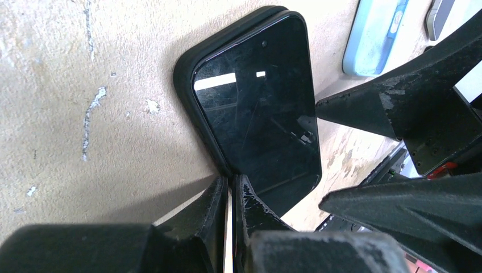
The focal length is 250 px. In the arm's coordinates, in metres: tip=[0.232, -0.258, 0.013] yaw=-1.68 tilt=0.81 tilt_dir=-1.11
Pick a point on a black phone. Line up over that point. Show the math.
Black phone: pixel (250, 87)
Where the gripper would land: (221, 173)
Error right in the picture: about 0.010 m
Error up in the picture: about 0.055 m
Picture right, in the arm's axes = (cos(yaw), sin(yaw)) = (cos(-1.68), sin(-1.68)) = (-0.109, -0.994)
Picture up, in the arm's axes = (-sin(yaw), cos(yaw)) = (0.994, -0.109)
Move = error right * picture right + error up * picture up = 0.010 * (-0.109, -0.994) + 0.055 * (0.994, -0.109) = (0.054, -0.016) m
New position = tip + move = (0.232, -0.258) + (0.054, -0.016) = (0.286, -0.274) m
Length of the move = sqrt(0.054^2 + (-0.016)^2) = 0.056 m
Lined up to begin with (within 0.02 m)? 0.056 >= 0.02, so no
